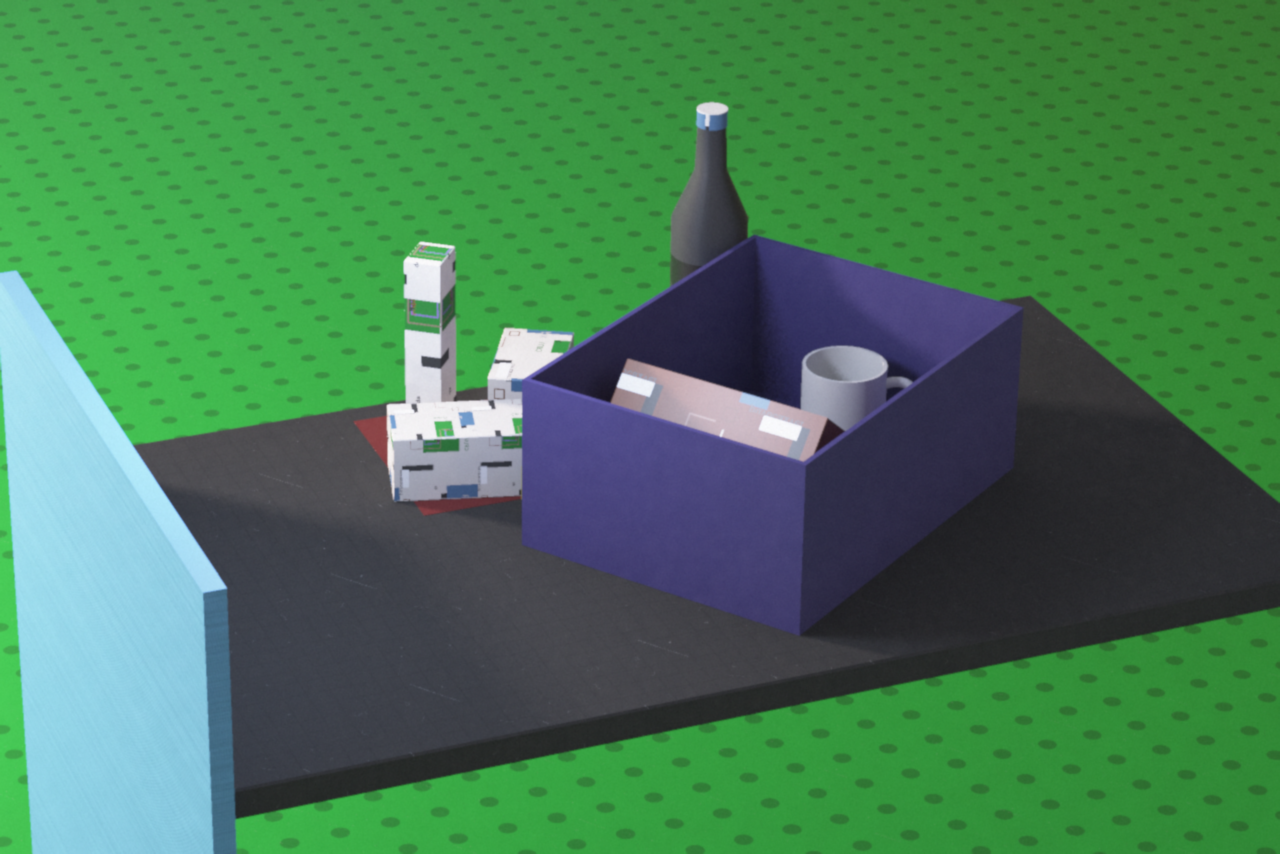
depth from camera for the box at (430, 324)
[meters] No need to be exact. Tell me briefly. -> Along the camera's viewing axis, the box at (430, 324) is 3.7 meters out.
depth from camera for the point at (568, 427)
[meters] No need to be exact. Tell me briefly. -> Along the camera's viewing axis, the point at (568, 427) is 3.6 meters out.
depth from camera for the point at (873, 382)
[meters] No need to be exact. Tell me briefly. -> Along the camera's viewing axis, the point at (873, 382) is 3.7 meters out.
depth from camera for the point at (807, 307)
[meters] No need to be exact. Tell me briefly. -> Along the camera's viewing axis, the point at (807, 307) is 3.9 meters out.
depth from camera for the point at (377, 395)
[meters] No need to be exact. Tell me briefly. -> Along the camera's viewing axis, the point at (377, 395) is 5.4 meters out.
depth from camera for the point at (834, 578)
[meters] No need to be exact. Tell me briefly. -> Along the camera's viewing axis, the point at (834, 578) is 3.5 meters out.
